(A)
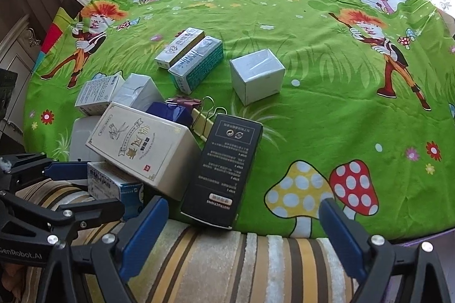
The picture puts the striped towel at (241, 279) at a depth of 4 inches.
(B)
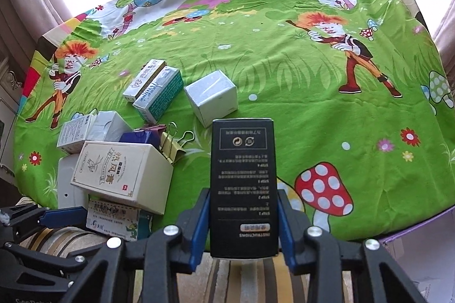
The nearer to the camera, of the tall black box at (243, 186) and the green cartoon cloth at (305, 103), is the tall black box.
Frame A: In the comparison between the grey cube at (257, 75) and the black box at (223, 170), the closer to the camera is the black box.
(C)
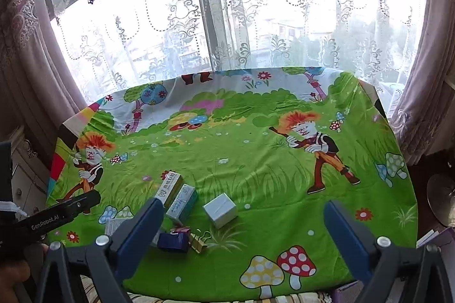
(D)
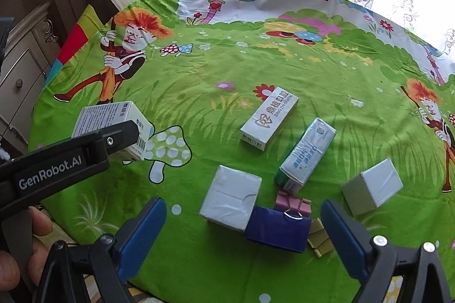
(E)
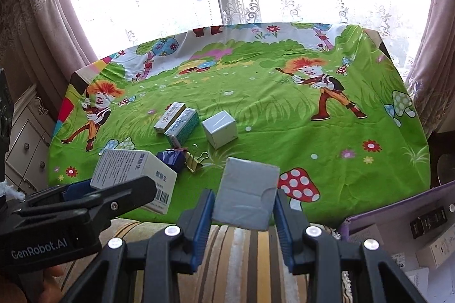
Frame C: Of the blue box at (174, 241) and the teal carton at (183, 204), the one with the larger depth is the teal carton.
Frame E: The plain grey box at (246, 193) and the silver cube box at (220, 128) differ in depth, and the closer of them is the plain grey box.
